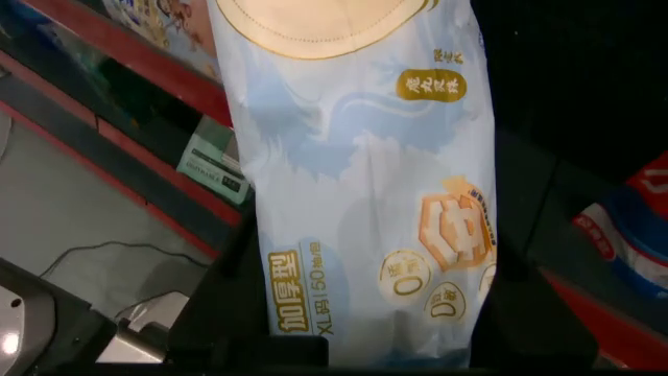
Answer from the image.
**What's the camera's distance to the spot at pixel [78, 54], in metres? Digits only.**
0.705

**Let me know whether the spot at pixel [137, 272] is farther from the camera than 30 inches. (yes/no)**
Yes.

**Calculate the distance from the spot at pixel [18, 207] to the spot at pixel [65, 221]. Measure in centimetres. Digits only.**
19.1

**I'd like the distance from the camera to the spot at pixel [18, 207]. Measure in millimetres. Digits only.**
1306

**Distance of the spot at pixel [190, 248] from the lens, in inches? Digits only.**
48.9

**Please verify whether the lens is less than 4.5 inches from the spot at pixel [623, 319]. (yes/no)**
No.

